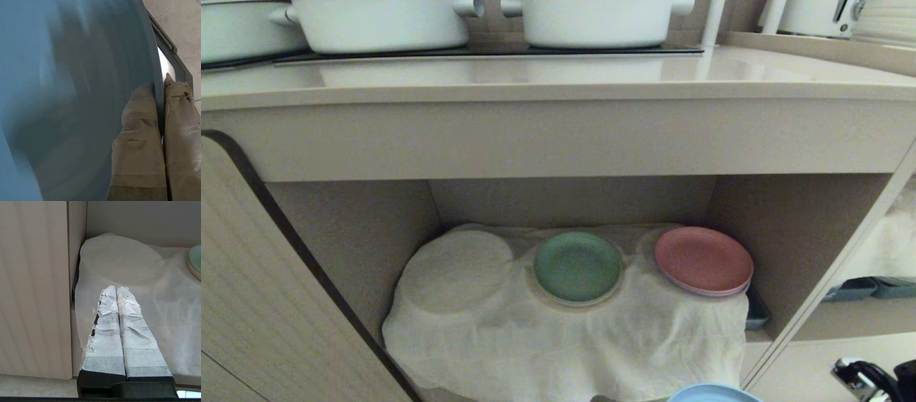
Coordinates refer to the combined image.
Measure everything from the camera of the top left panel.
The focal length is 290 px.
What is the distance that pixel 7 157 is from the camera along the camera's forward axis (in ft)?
0.629

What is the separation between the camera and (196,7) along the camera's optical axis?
57.4 cm

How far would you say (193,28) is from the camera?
58.3cm

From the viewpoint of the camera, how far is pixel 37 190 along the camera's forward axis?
18.5 cm

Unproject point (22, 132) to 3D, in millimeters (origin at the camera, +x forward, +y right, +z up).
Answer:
(187, -47, -20)

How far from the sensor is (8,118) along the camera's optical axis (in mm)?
190

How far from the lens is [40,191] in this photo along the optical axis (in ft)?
0.606

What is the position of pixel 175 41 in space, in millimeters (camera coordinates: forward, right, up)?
(603, 159, 124)

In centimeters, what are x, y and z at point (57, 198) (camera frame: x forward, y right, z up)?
(17.9, -2.5, -5.9)

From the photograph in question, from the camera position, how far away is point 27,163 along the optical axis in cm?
18.8

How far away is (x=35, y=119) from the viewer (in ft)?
0.602

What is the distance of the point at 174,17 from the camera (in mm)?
595
